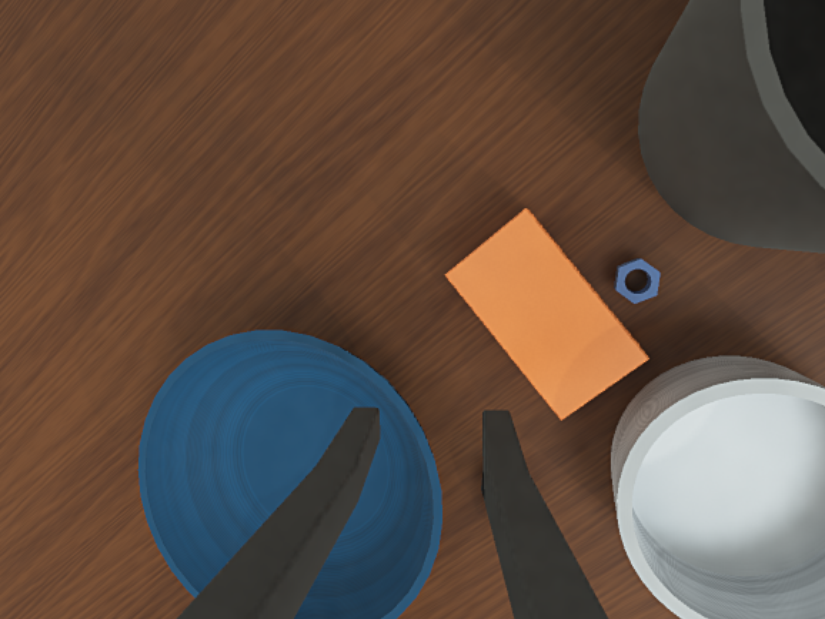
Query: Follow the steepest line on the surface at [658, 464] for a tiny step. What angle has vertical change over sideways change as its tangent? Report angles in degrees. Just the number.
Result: 0
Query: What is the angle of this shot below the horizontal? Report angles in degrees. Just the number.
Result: 71
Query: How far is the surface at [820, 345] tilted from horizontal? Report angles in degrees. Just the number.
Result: 0
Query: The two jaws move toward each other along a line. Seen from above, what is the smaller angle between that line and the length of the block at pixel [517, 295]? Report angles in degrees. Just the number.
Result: 50
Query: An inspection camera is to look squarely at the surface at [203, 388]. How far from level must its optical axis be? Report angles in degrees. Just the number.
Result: 37
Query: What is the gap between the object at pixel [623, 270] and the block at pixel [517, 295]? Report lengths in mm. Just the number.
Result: 5
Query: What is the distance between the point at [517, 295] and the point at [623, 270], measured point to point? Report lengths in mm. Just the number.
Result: 36
